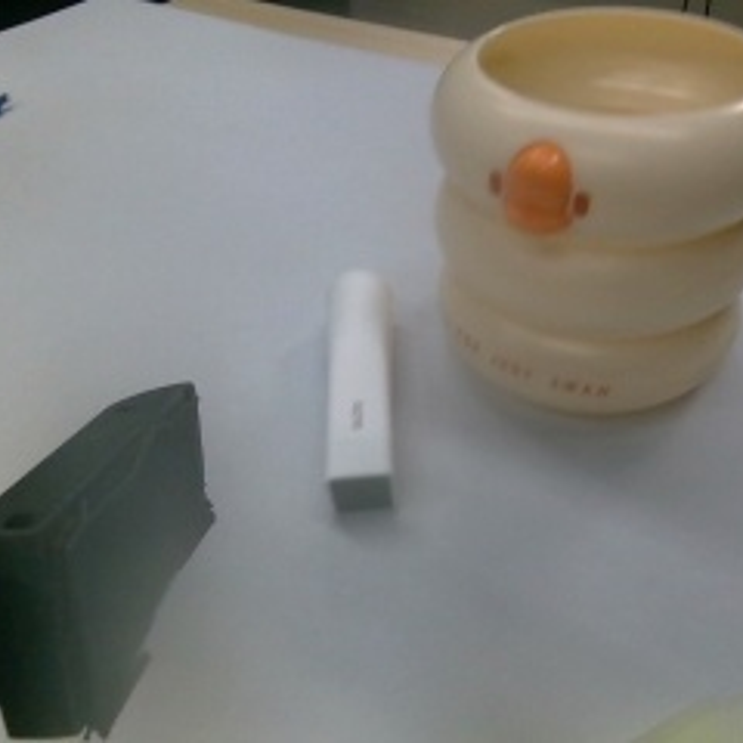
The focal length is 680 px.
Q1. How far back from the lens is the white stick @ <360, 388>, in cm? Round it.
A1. 21 cm.

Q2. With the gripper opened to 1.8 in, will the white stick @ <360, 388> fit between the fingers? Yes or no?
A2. Yes.

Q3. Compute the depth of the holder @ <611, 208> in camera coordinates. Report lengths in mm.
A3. Its depth is about 161 mm.

